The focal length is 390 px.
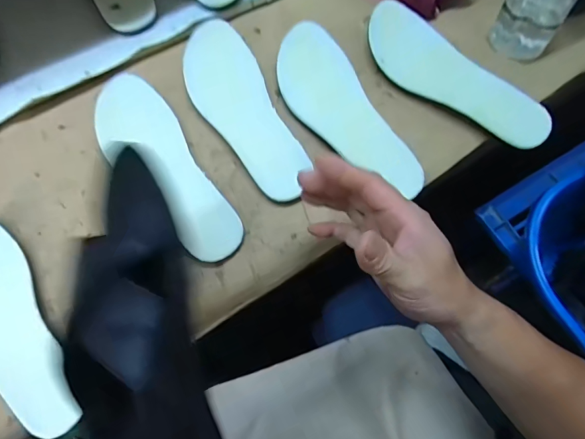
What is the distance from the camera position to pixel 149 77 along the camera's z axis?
1.580 feet

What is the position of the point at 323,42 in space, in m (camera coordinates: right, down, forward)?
(0.036, -0.208, 0.467)

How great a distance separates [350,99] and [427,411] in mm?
375

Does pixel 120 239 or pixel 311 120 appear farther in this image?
pixel 311 120

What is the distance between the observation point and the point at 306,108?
1.471ft

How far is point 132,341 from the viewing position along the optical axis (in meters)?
0.218

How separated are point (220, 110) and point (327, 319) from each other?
13.29 inches

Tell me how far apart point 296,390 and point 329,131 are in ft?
1.080

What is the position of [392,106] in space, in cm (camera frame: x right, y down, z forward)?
(11.8, -13.4, 46.6)

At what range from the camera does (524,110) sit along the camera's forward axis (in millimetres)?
415

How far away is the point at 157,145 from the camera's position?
0.443 meters

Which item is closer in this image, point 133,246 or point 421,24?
point 133,246

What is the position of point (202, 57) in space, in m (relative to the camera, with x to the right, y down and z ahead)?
(-0.104, -0.188, 0.461)

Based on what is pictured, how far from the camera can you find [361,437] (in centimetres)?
44.9

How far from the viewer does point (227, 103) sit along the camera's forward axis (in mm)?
448

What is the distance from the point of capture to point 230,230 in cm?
40.5

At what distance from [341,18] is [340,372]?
45.5 cm

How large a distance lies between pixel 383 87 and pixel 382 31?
0.065m

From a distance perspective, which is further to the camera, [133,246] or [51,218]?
[51,218]

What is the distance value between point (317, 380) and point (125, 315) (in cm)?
34.9

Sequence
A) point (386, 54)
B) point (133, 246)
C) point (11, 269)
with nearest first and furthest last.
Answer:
point (133, 246) → point (11, 269) → point (386, 54)

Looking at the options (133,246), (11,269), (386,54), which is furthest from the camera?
(386,54)

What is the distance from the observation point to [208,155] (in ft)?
1.498
